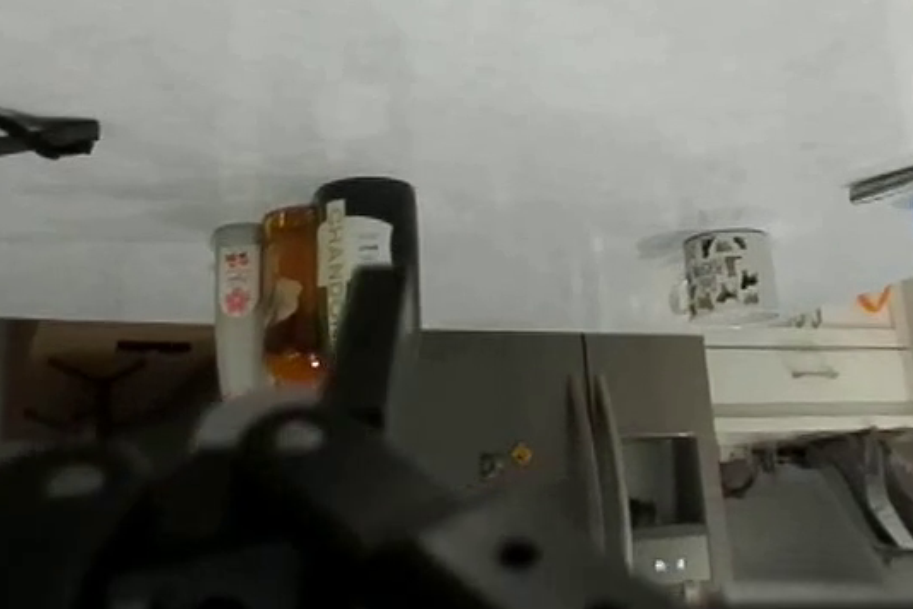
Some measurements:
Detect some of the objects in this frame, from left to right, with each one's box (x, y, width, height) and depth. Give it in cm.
white bottle: [212, 224, 56, 175], 116.9 cm
dark glass bottle: [313, 176, 106, 185], 106.9 cm
stainless steel refrigerator: [386, 332, 344, 263], 282.4 cm
white patterned mug: [670, 229, 110, 98], 129.9 cm

